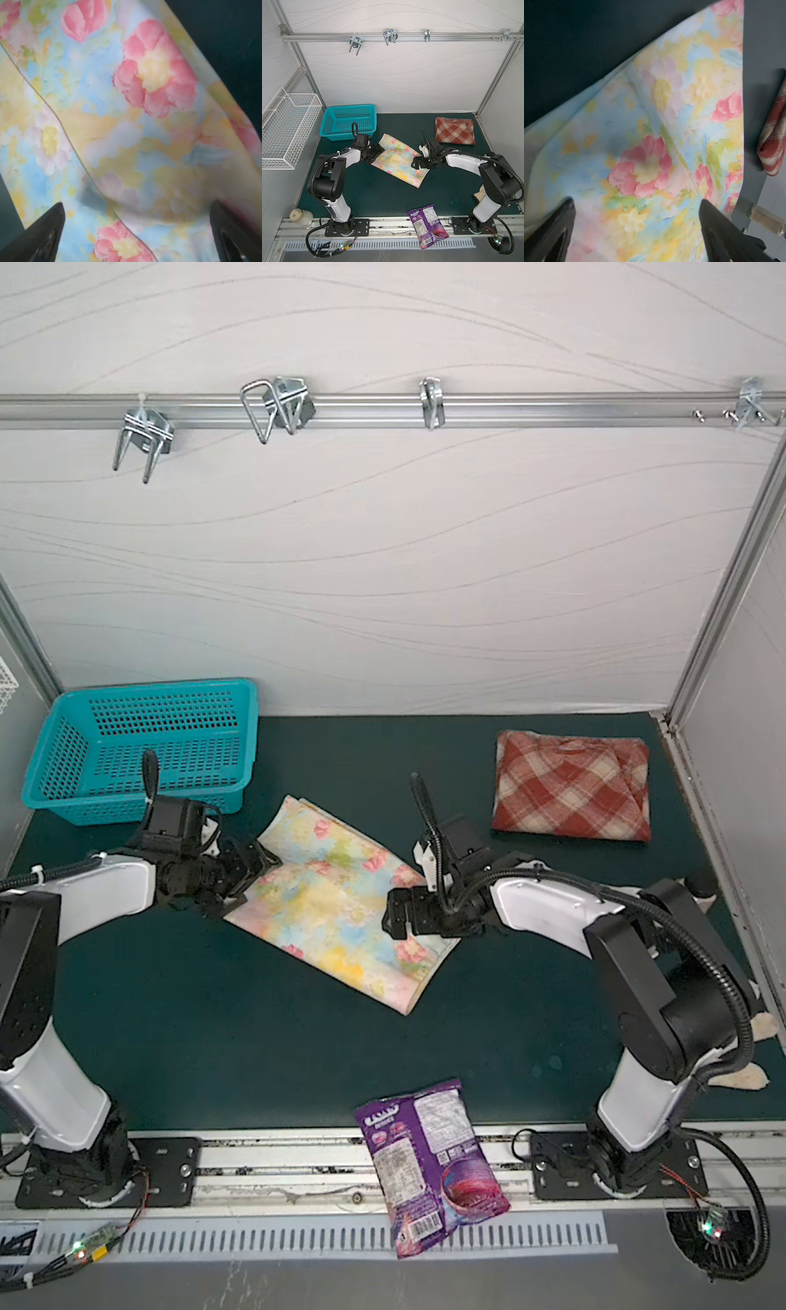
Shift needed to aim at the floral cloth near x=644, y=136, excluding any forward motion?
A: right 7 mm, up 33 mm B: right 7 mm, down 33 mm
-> A
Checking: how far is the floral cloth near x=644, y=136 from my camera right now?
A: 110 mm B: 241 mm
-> A
